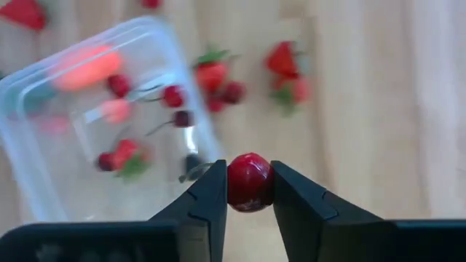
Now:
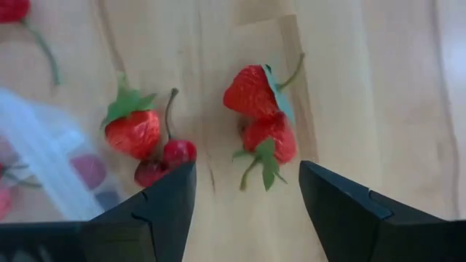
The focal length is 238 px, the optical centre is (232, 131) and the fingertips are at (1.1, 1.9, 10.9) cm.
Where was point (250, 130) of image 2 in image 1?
[280, 81]
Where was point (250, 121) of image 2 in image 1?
[281, 78]
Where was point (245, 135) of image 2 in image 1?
[277, 83]
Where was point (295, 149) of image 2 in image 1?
[307, 93]
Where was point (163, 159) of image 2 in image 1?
[227, 93]
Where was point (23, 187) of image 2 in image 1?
[140, 102]
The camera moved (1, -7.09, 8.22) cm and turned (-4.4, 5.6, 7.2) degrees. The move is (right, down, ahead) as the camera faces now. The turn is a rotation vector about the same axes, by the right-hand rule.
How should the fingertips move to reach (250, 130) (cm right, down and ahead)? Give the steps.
Match in image 1: (280, 81)
Lens distortion: small
With the camera's turn undone = (280, 81) rotated by (4.4, -5.6, -7.2) degrees = (249, 58)
Shift in y = 58 − 130 = -72 px
Pixels from centre = 58 − 131 = -73 px
Depth = (focal length × move down − pixels from centre × move ahead) / shift = (238 × (-7.09) − (-73) × 8.22) / (-72) = (-1687.42 − (-600.06)) / (-72) = -1087.36 / (-72) = 15.1 cm
Right of the camera = (x − centre x) × depth / focal length = (250 − 232) × 15.1 / 238 = 1.1 cm
Down from the camera = (y − centre y) × depth / focal length = (130 − 131) × 15.1 / 238 = -0.1 cm
Offset = (right, down, depth) − fingertips = (1.1, -0.1, 15.1) − (1.1, 1.9, 10.9) = (0.0, -2.0, 4.2) cm
Would the fingertips close on that exact spot? no
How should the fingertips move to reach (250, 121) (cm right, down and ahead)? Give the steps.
Match in image 1: (281, 78)
Lens distortion: small
With the camera's turn undone = (281, 78) rotated by (4.4, -5.6, -7.2) degrees = (250, 55)
Shift in y = 55 − 121 = -66 px
Pixels from centre = 55 − 131 = -76 px
Depth = (focal length × move down − pixels from centre × move ahead) / shift = (238 × (-7.09) − (-76) × 8.22) / (-66) = (-1687.42 − (-624.72)) / (-66) = -1062.7 / (-66) = 16.1 cm
Right of the camera = (x − centre x) × depth / focal length = (250 − 232) × 16.1 / 238 = 1.2 cm
Down from the camera = (y − centre y) × depth / focal length = (121 − 131) × 16.1 / 238 = -0.7 cm
Offset = (right, down, depth) − fingertips = (1.2, -0.7, 16.1) − (1.1, 1.9, 10.9) = (0.1, -2.6, 5.2) cm
Would the fingertips close on that exact spot? no
